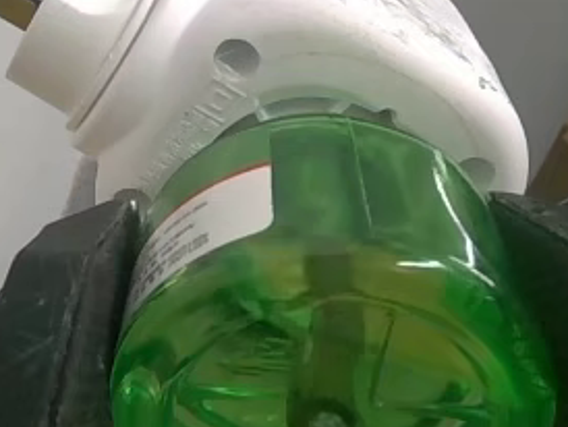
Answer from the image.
Q: Depth estimate for pixel [193, 144], please.
A) 49 millimeters
B) 24 millimeters
C) 99 millimeters
A: C
Q: How far does pixel [384, 61] lie from the point of view of this shot?
A) 190 millimeters
B) 69 millimeters
C) 135 millimeters
D) 96 millimeters
A: D
Q: Estimate the camera's range to pixel [146, 285].
A) 55 millimeters
B) 80 millimeters
A: B
Q: please estimate depth for pixel [214, 104]
A) 98 millimeters
B) 56 millimeters
A: A
